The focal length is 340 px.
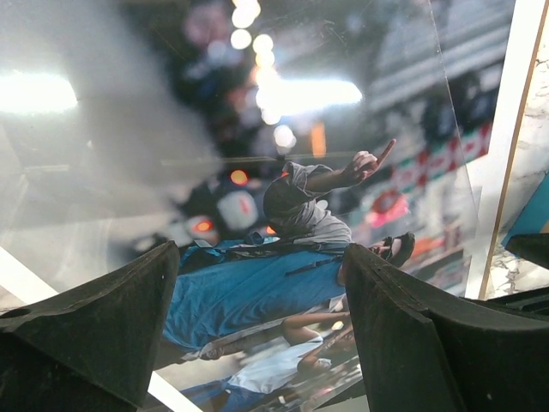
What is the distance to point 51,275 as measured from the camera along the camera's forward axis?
0.557 feet

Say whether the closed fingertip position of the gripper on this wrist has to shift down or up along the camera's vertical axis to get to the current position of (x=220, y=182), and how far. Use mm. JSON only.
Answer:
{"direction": "up", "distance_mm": 33}

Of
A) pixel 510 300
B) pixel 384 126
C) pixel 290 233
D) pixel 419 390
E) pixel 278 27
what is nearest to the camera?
pixel 419 390

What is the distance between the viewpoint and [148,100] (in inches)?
5.34

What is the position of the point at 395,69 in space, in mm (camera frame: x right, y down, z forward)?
(57, -68, 160)

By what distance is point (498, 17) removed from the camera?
0.528ft

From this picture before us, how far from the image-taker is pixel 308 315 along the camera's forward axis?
0.852 feet

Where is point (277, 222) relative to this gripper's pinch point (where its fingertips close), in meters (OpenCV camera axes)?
(0.007, -0.012, 0.045)

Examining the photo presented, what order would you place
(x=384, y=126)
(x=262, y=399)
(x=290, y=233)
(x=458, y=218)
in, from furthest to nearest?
(x=262, y=399), (x=458, y=218), (x=290, y=233), (x=384, y=126)

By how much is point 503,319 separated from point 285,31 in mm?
124

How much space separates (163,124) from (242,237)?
0.08m

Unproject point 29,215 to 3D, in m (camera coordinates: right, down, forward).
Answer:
(-0.110, 0.002, 0.148)

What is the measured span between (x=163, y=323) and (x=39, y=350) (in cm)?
7.2

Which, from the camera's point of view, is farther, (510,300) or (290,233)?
(510,300)

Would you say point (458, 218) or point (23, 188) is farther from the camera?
point (458, 218)

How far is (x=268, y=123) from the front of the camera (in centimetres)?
15.7

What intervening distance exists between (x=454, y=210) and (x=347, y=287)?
0.465ft

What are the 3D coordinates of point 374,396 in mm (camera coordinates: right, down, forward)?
(31, 59, 106)

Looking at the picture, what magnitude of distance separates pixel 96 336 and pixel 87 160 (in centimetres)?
8.8

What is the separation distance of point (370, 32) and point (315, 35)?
2.6 centimetres

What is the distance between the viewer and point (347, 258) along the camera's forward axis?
0.14m

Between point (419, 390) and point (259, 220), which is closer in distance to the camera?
point (419, 390)

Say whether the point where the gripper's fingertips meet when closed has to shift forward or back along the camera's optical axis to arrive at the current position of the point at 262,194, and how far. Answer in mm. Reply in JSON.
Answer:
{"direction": "forward", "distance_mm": 31}

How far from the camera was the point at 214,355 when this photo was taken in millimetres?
253

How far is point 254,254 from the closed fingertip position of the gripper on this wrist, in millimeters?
56

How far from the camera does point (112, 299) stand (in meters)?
0.09

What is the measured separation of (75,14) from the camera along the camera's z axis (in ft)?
0.37
